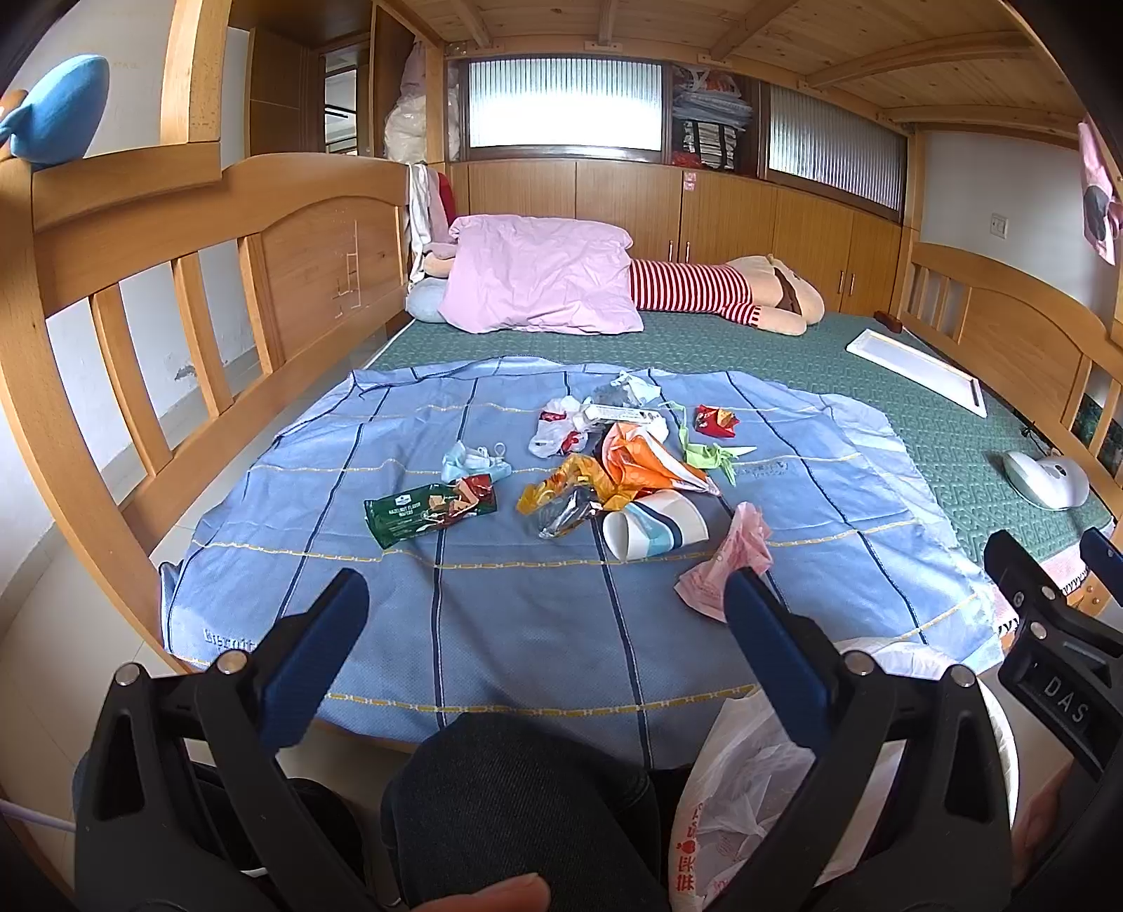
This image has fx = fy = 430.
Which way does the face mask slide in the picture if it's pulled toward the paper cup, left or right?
right
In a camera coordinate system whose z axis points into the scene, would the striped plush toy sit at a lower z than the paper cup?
no
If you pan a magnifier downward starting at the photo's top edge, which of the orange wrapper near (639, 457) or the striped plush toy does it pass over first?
the striped plush toy
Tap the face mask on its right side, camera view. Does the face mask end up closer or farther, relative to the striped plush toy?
farther
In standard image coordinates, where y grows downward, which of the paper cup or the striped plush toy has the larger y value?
the paper cup
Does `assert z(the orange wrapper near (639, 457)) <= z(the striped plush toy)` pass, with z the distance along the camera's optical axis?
yes
